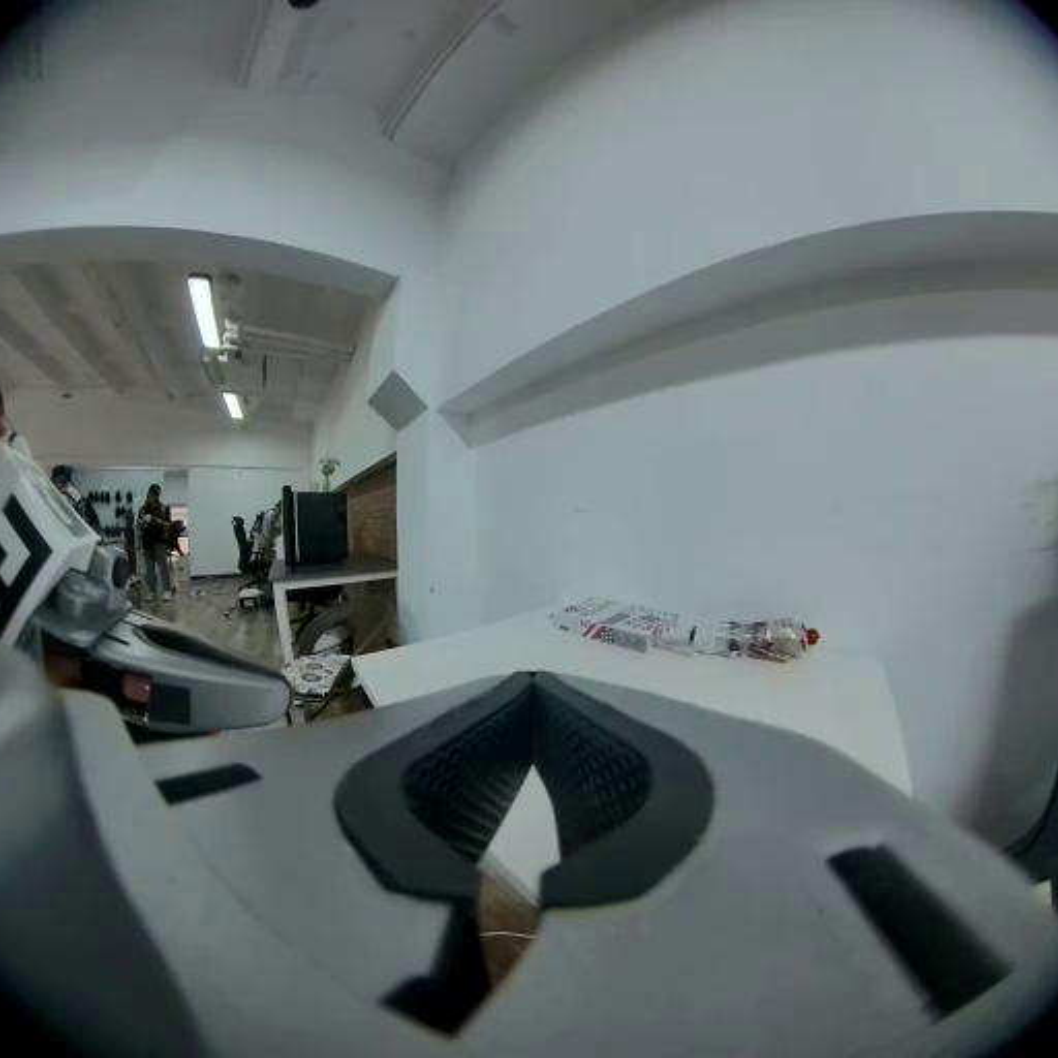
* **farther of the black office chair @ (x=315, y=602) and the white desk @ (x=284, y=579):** the black office chair
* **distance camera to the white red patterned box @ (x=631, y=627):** 62.1 cm
